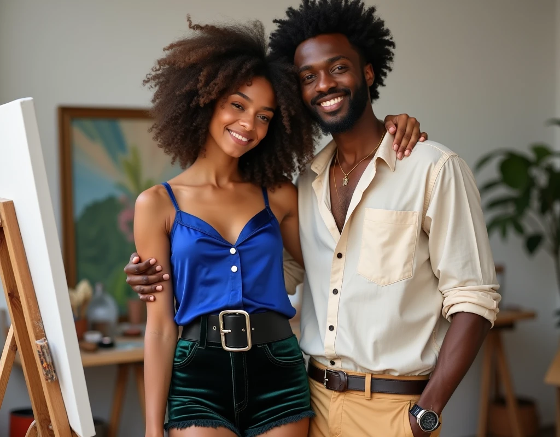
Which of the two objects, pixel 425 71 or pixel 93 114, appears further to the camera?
pixel 425 71

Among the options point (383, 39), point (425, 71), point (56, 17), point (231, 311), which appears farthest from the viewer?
point (425, 71)

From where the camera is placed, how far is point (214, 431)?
161cm

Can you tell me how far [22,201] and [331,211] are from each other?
3.08 ft

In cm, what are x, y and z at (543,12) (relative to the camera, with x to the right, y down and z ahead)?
(209, -163, 489)

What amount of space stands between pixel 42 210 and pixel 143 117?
2604 millimetres

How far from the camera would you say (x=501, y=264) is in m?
4.68

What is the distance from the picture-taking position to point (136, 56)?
3.66 meters

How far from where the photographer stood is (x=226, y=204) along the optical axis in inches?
72.1

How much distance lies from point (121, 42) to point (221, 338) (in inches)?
98.4

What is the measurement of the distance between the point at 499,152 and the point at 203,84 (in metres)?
3.13

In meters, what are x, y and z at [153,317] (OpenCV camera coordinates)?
(-0.35, 0.27, 1.71)

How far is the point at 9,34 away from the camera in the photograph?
337 centimetres

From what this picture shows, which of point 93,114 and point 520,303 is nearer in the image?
point 93,114

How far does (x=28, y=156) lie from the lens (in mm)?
1202

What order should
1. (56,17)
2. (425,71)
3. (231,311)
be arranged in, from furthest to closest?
(425,71) > (56,17) > (231,311)

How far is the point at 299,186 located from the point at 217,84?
0.46 meters

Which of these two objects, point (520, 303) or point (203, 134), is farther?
point (520, 303)

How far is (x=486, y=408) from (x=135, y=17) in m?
3.49

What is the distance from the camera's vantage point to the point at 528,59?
191 inches

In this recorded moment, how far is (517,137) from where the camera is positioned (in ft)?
15.9

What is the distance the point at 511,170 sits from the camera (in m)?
4.30

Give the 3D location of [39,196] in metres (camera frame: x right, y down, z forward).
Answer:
(-0.48, -0.04, 1.22)
